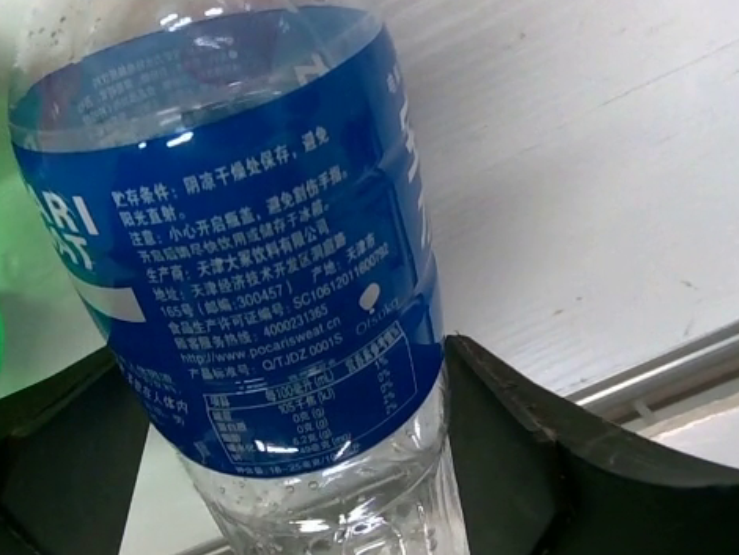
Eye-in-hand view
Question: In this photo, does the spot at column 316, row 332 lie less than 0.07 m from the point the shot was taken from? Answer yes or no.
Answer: no

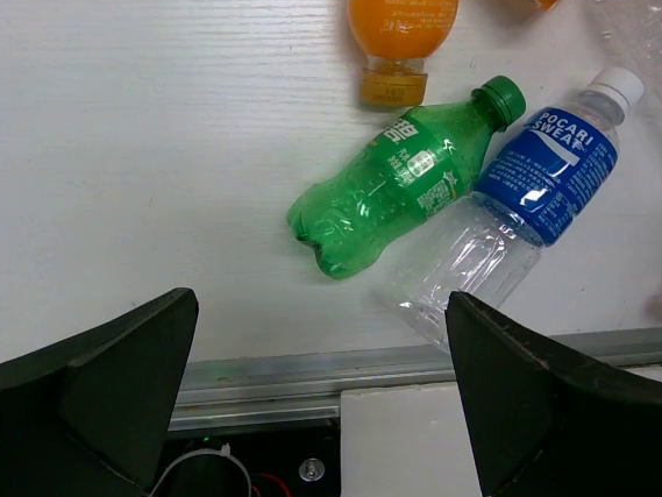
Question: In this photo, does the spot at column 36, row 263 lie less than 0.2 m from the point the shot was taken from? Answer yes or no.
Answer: no

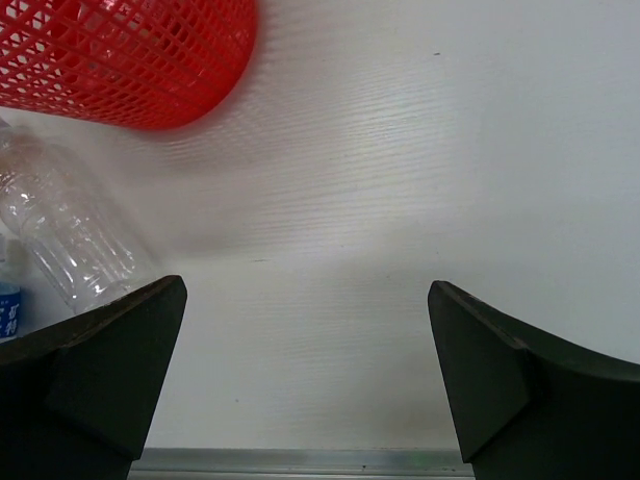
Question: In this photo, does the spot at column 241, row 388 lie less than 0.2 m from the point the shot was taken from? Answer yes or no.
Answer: no

